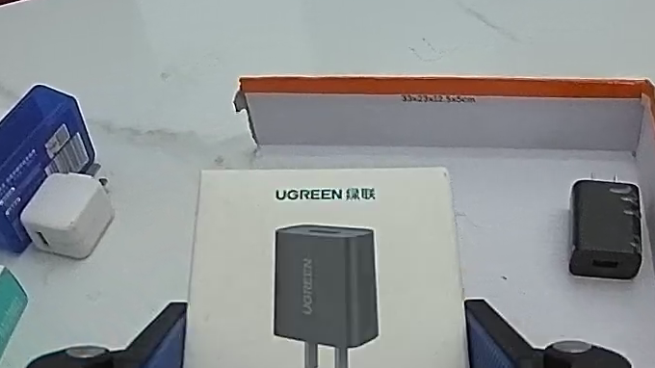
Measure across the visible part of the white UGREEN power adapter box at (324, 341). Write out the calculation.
Physical span ≈ 5.0 cm
Endpoints: (186, 343), (465, 340)
Span in pixels = √((465 - 186)² + (343 - 340)²) = 279 px
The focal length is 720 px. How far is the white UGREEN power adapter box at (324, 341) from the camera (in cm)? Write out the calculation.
Depth = focal length · physical span / span in pixels = 720 · 5.0 / 279 = 12.9 cm
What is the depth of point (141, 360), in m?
0.105
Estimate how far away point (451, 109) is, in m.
0.385
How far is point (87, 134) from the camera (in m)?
0.432
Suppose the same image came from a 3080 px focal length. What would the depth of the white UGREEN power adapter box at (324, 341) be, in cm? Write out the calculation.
Depth = focal length · physical span / span in pixels = 3080 · 5.0 / 279 = 55.2 cm
